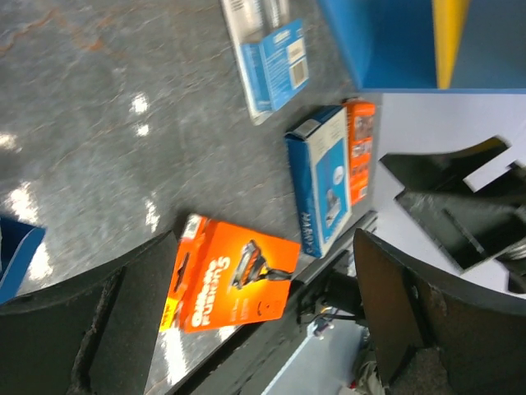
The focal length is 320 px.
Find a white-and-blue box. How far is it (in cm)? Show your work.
Location: (274, 59)
Endpoints: (271, 34), (287, 101)
Apparent size = √((287 − 271)² + (101 − 34)²) = 69 px
True size ≈ 6.8 cm
Distance from the camera = focal length × true size / apparent size = 320 × 6.8 / 69 = 31.5 cm
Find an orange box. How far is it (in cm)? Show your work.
Location: (233, 271)
Endpoints: (218, 326), (244, 228)
Apparent size = √((244 − 218)² + (326 − 228)²) = 101 px
True size ≈ 9.8 cm
Distance from the camera = focal length × true size / apparent size = 320 × 9.8 / 101 = 31.0 cm
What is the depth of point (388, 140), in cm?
73.1
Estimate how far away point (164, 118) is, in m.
0.245
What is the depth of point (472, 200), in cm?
24.9
